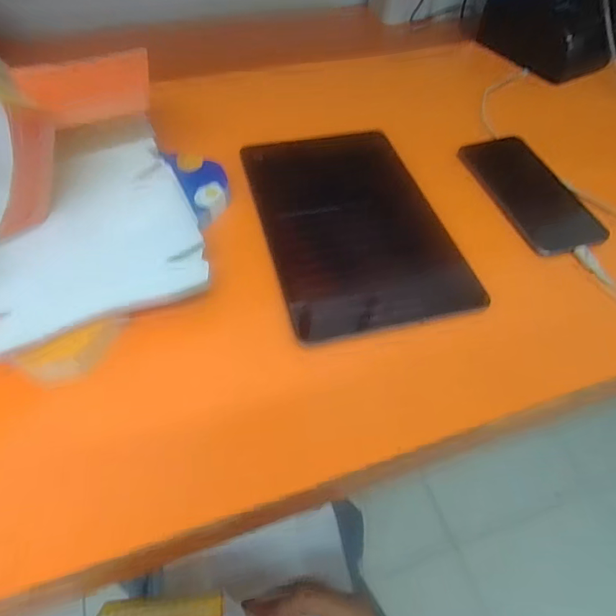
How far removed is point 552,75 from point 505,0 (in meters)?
0.123

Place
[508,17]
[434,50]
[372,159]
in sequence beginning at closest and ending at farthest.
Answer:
1. [372,159]
2. [508,17]
3. [434,50]

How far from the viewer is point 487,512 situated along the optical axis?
1.176 m

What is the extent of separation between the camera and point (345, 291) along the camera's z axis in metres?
0.374

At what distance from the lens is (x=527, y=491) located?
112.8 centimetres

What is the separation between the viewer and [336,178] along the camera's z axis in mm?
452

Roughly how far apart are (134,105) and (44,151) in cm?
9.5

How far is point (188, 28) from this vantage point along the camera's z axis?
754 mm

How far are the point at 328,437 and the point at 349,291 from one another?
117 millimetres

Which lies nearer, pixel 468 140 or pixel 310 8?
pixel 468 140

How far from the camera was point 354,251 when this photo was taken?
40.0cm

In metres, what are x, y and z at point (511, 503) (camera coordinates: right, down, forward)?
(0.503, 0.479, 1.149)

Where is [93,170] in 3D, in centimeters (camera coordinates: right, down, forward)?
(-19.4, -12.5, 40.2)

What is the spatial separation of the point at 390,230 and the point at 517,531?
3.531ft

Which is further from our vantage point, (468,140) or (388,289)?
(468,140)

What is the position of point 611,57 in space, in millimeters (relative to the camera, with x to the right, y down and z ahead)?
(397, -328, 587)

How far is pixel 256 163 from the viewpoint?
45.7 cm

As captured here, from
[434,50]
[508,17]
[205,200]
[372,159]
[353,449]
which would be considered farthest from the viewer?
[434,50]

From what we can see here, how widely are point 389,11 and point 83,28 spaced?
1.586ft

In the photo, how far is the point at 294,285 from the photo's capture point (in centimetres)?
37.6

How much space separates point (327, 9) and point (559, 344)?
65.1 centimetres

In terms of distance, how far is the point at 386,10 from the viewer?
2.224ft
